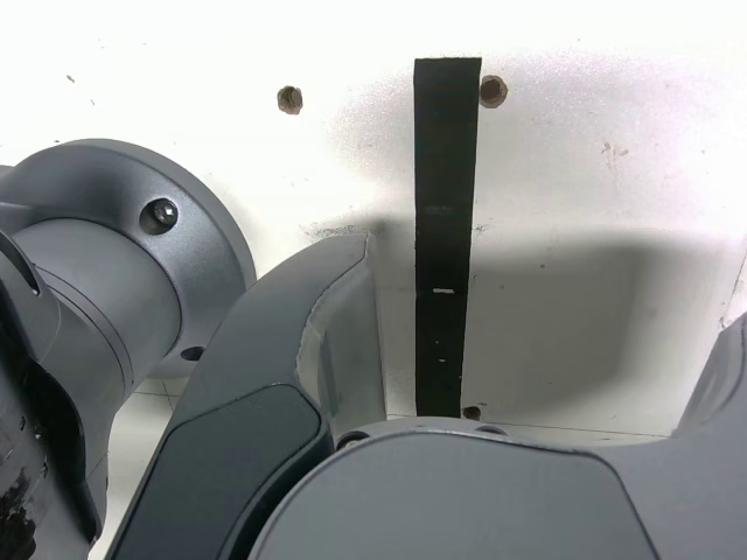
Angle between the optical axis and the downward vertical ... 31°
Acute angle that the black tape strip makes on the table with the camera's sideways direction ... 87°
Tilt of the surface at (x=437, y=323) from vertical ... 90°
